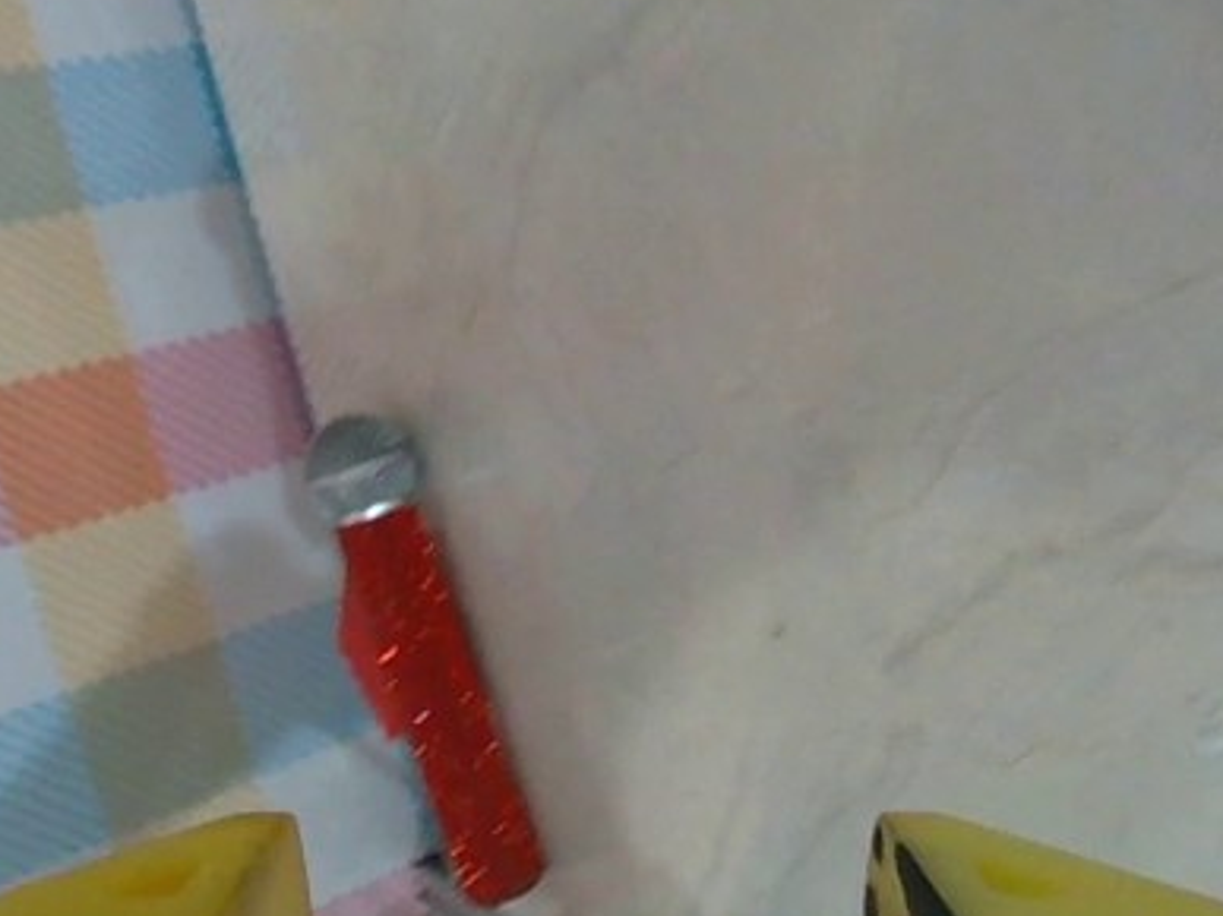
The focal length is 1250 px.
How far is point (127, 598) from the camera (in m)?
0.709
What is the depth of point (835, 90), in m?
0.290
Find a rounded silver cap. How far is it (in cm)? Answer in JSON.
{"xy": [365, 469], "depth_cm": 55.3}
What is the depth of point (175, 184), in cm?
74.5
